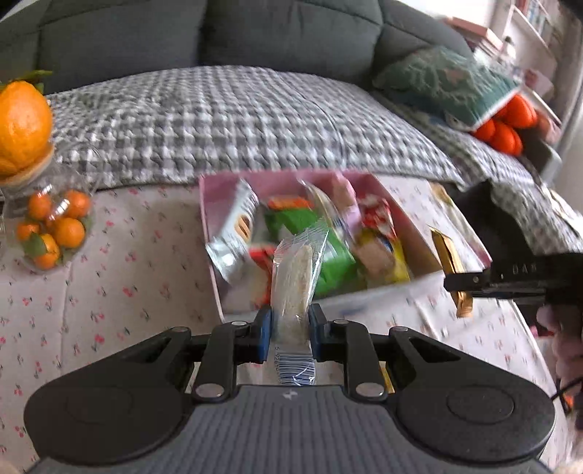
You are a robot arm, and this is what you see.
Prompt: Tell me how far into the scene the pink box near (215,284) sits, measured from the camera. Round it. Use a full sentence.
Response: In camera coordinates, the pink box near (215,284) has a depth of 21 cm.

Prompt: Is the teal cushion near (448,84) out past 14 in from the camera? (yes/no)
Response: yes

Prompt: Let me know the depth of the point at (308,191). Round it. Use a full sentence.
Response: Relative to the camera, the point at (308,191) sits at a depth of 35 cm.

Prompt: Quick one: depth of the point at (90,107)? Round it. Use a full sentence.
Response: The depth of the point at (90,107) is 41 cm.

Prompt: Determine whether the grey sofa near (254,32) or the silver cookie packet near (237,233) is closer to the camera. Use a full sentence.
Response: Of the two, the grey sofa near (254,32) and the silver cookie packet near (237,233), the one nearest the camera is the silver cookie packet.

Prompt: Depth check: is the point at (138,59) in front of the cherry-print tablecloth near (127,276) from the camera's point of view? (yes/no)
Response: no

